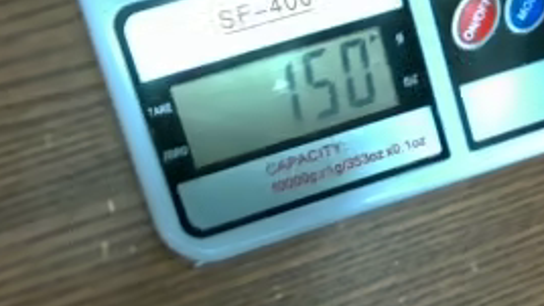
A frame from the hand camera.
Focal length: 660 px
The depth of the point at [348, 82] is 16.1 cm.
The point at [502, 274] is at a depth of 17.7 cm.
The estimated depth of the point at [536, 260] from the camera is 17.7 cm.
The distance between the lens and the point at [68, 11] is 17.6 cm.
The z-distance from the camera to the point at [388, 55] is 16.1 cm.
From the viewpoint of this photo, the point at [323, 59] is 16.0 cm away.
